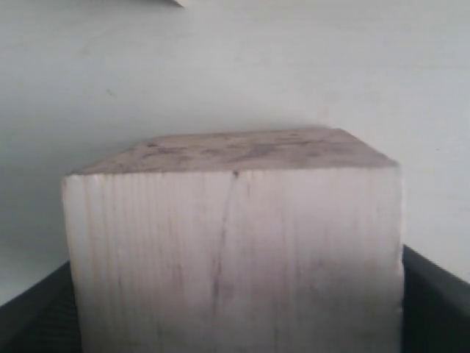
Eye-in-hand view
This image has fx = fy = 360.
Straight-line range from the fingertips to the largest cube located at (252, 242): 5.0 centimetres.
